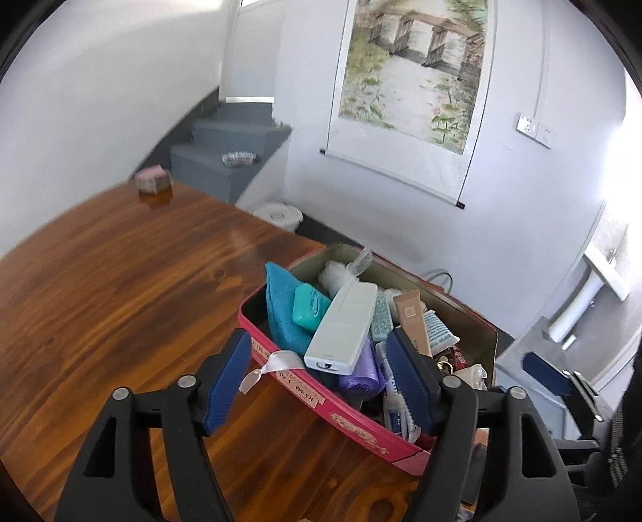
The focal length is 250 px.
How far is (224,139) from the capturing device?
1441mm

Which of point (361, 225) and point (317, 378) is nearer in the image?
point (317, 378)

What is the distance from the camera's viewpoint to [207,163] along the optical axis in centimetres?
130.1

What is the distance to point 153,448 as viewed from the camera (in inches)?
5.65

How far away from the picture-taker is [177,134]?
154.3 cm

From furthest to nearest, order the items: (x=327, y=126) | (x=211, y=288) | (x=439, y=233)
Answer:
(x=327, y=126)
(x=439, y=233)
(x=211, y=288)

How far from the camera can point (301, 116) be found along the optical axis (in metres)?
1.24

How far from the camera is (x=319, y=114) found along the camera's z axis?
1.16 metres

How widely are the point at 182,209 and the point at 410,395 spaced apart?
0.54 m

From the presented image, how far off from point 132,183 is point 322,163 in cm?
100.5

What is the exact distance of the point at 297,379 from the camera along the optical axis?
0.19 meters

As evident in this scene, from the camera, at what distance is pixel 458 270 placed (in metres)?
1.08

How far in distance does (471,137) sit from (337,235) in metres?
0.93

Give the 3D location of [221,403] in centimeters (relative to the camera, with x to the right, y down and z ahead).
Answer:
(-3.3, 4.7, 7.2)

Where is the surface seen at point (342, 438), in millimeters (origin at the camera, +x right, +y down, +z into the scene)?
(24, 157, 188)

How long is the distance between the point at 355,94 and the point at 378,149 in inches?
12.35

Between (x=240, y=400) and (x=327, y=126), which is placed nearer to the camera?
(x=240, y=400)

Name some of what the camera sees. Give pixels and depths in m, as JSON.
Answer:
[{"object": "purple roll", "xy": [359, 374], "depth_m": 0.169}, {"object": "teal towel", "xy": [281, 313], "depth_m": 0.219}, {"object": "pink box", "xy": [353, 422], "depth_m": 0.164}, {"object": "teal soap case", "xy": [311, 307], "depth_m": 0.215}, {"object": "white remote-like case", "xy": [341, 325], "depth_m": 0.196}, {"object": "small pink-topped block", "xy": [151, 180], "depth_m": 0.504}]
